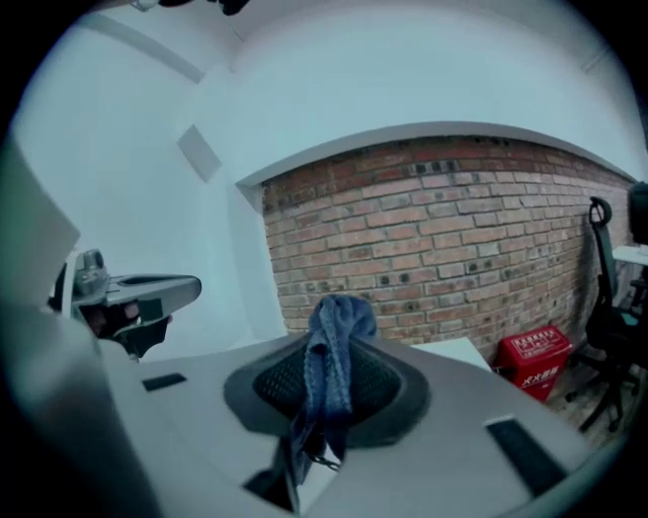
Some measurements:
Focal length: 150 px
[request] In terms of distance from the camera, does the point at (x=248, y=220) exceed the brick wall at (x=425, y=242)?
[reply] yes
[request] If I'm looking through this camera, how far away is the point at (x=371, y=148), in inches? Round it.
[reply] around 21 in
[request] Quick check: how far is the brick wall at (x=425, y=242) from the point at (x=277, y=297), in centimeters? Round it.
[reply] around 71 cm
